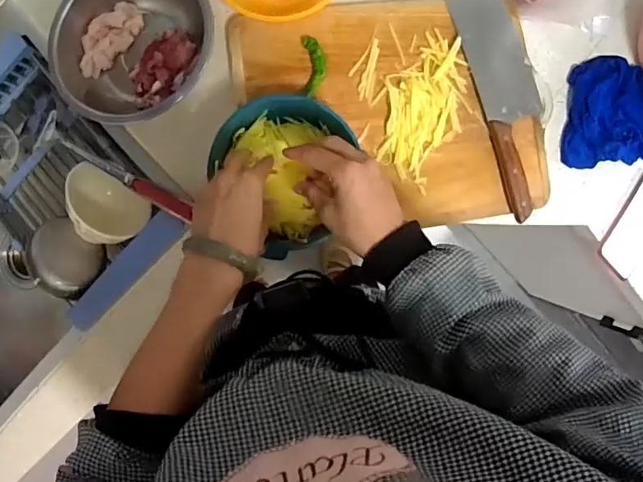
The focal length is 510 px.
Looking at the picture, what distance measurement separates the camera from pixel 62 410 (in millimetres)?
616

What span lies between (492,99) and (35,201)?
0.667 meters

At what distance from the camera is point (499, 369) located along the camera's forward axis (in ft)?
1.284

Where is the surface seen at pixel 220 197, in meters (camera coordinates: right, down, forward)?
(-0.086, -0.037, 0.426)

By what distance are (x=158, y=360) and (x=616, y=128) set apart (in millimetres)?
668

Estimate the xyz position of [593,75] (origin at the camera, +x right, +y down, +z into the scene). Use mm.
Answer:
(395, -227, 630)

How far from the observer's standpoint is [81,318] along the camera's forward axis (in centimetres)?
62.2

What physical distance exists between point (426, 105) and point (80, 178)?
1.591 ft

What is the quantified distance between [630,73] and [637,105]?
5.0cm

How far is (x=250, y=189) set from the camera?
43.5 cm

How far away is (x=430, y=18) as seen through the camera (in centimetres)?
59.5

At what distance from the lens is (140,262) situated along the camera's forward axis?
61.7 centimetres

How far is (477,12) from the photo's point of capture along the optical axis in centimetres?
60.0

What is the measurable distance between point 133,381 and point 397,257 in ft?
0.836

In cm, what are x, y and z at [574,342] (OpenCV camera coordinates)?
(21.4, 9.2, 38.9)

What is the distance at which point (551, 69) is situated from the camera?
634 mm

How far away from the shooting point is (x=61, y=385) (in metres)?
0.620
